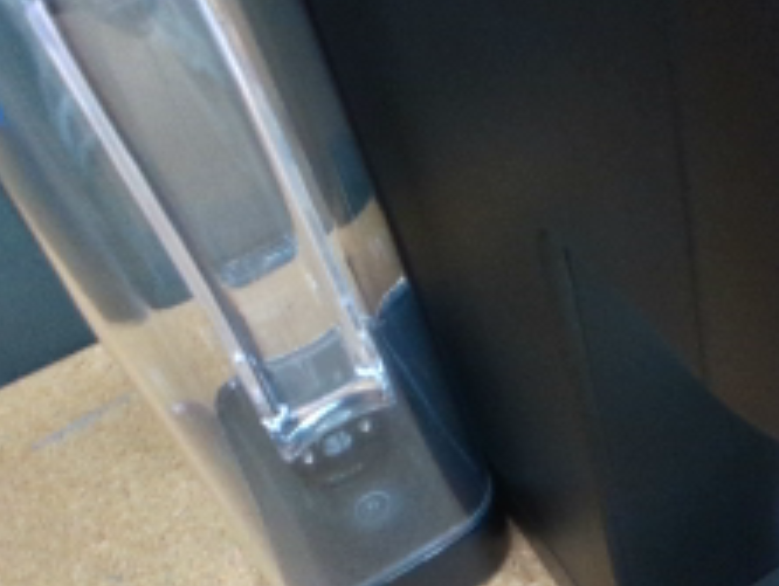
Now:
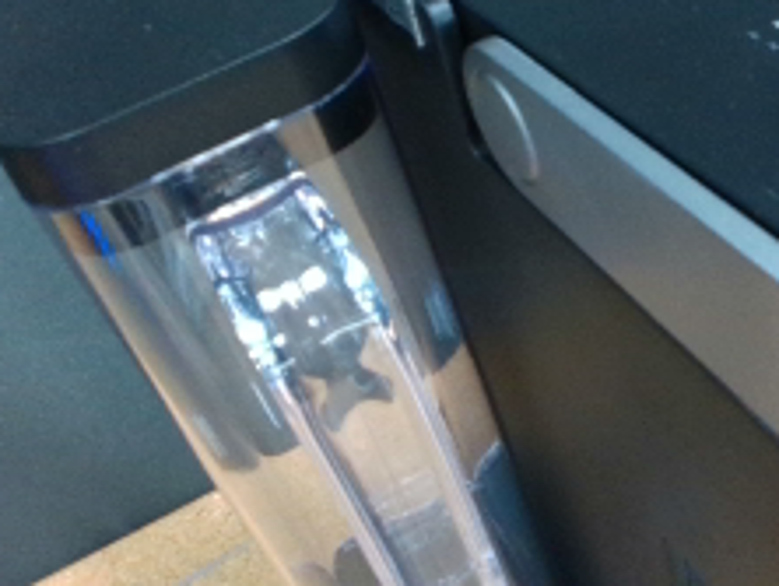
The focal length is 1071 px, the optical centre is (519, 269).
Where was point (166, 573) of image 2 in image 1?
[38, 425]
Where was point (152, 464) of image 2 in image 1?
[23, 308]
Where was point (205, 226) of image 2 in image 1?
out of view
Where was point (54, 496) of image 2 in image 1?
out of view
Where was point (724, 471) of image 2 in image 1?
[591, 40]
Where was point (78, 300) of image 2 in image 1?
out of view
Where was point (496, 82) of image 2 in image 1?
out of view
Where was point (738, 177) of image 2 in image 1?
out of view
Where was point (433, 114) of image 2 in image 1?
out of view
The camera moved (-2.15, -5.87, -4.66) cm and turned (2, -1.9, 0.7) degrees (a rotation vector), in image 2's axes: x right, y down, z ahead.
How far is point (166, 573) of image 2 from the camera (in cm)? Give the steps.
In image 1: (38, 425)
Lens distortion: small
With the camera's turn undone = (38, 425) rotated by (-2, 1.9, -0.7) degrees = (80, 467)
Parallax in y = 467 - 573 = -106 px
Pixels from centre = 467 - 269 = 198 px
Depth = (focal length * move down - pixels from centre * move ahead) / parallax = (1071 * (-5.87) - 198 * (-4.66)) / (-106) = (-6286.77 - (-922.68)) / (-106) = -5364.09 / (-106) = 50.6 cm
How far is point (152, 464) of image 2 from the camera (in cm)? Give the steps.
In image 1: (23, 308)
Lens distortion: small
With the camera's turn undone = (23, 308) rotated by (-2, 1.9, -0.7) degrees = (65, 350)
Parallax in y = 350 - 464 = -114 px
Pixels from centre = 350 - 269 = 81 px
Depth = (focal length * move down - pixels from centre * move ahead) / parallax = (1071 * (-5.87) - 81 * (-4.66)) / (-114) = (-6286.77 - (-377.46)) / (-114) = -5909.31 / (-114) = 51.8 cm
